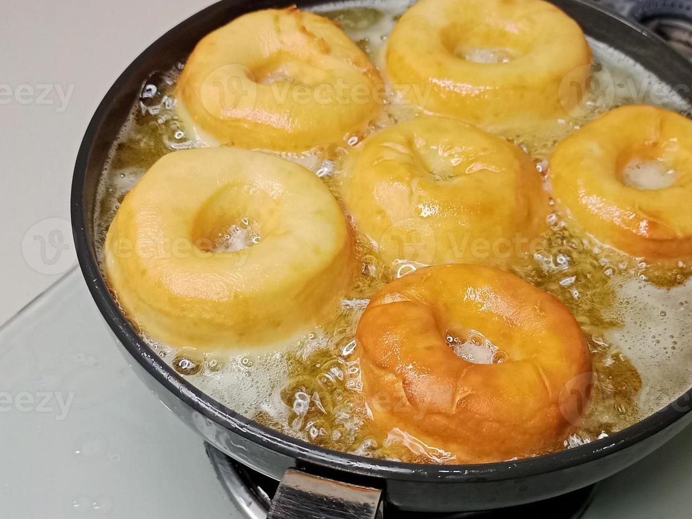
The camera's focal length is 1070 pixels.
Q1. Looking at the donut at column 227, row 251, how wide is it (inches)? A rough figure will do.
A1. approx. 4 in

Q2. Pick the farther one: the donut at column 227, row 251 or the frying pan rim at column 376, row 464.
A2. the donut

